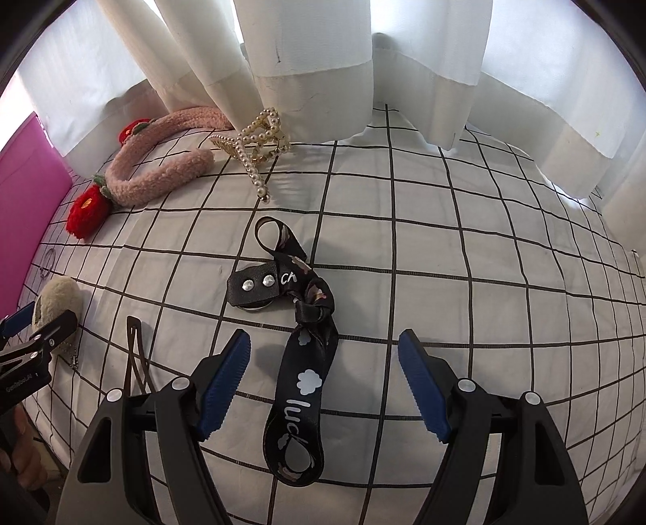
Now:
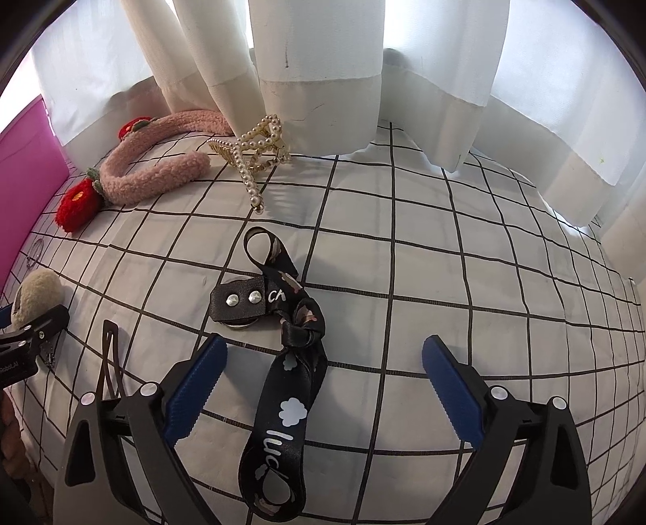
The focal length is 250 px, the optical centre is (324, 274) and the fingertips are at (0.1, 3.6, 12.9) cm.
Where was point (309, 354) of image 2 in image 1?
[321, 329]
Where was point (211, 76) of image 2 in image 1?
[206, 76]
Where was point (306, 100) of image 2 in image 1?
[300, 91]
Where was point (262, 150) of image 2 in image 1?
[263, 142]
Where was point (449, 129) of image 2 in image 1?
[443, 109]
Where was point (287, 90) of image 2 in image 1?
[282, 84]
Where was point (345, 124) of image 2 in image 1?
[341, 111]
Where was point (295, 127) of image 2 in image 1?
[293, 117]
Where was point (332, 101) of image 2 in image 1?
[326, 90]
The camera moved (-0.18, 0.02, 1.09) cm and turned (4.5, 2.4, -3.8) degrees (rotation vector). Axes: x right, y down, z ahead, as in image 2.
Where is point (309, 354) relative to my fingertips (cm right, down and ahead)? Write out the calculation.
Match in image 1: (321, 329)
Lens distortion: small
Corrected for the turn = (321, 329) rotated by (-4.5, -2.4, 3.8) degrees = (306, 349)
Shift in y = 349 - 354 = -5 px, too small to triangulate
Depth ≈ 10.6 cm
Right of the camera = (x - centre x) · depth / focal length = (309 - 324) · 10.6 / 250 = -0.6 cm
Down from the camera = (y - centre y) · depth / focal length = (354 - 274) · 10.6 / 250 = 3.4 cm
From the fingertips = (right, down, depth) - fingertips = (-0.6, 3.4, 10.6) - (0.1, 3.6, 12.9) = (-0.7, -0.2, -2.3) cm
Between the fingers? yes
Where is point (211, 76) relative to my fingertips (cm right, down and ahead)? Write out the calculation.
Match in image 1: (206, 76)
Lens distortion: too large to triangulate
Depth ≈ 14.1 cm
Right of the camera ≈ -9.4 cm
Down from the camera ≈ -16.5 cm
From the fingertips = (right, down, depth) - fingertips = (-9.4, -16.5, 14.1) - (0.1, 3.6, 12.9) = (-9.5, -20.1, 1.2) cm
Between the fingers? no
